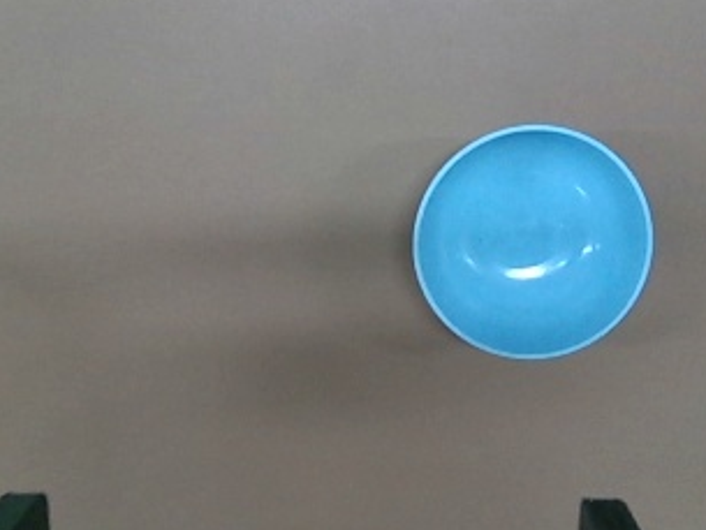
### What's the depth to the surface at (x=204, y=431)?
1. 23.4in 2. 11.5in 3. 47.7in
1.

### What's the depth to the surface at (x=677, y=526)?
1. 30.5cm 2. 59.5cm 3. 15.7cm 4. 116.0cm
2.

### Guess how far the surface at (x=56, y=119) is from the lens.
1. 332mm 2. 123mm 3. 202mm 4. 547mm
4.

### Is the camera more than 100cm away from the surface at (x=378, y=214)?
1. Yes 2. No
2.

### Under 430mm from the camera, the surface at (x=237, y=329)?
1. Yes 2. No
2.

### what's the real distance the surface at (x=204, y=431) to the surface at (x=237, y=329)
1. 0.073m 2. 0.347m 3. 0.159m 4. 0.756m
1.

